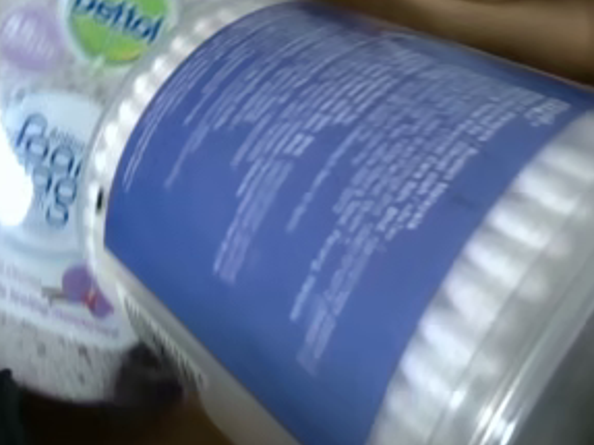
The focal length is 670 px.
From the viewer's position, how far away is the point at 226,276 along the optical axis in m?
0.098

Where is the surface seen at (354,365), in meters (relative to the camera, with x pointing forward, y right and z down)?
(0.086, 0.007, 0.018)

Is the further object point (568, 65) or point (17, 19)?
point (568, 65)

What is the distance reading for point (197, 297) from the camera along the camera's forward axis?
103mm

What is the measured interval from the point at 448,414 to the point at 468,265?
17mm

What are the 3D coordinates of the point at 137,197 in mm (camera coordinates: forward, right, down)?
(111, -26, -4)

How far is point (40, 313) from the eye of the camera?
126mm

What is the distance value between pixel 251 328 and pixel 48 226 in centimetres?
5.0

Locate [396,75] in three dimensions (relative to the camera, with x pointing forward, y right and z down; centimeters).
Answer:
(10.0, 1.5, -2.2)

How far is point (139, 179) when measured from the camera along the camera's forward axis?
111mm

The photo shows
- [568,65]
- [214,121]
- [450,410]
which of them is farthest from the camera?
[568,65]

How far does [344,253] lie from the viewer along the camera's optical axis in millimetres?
89

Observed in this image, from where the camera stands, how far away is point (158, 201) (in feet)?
0.354

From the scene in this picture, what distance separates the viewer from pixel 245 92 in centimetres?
10.5

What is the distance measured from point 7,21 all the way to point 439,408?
99mm

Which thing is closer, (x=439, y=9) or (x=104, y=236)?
(x=104, y=236)

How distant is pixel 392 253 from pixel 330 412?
0.072 feet

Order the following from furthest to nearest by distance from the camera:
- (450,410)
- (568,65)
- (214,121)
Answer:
(568,65)
(214,121)
(450,410)

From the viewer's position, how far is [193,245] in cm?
10.3

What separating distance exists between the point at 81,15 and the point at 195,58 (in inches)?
0.99

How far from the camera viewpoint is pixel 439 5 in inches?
6.66

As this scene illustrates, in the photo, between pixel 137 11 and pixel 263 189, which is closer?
pixel 263 189

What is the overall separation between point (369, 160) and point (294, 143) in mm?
12
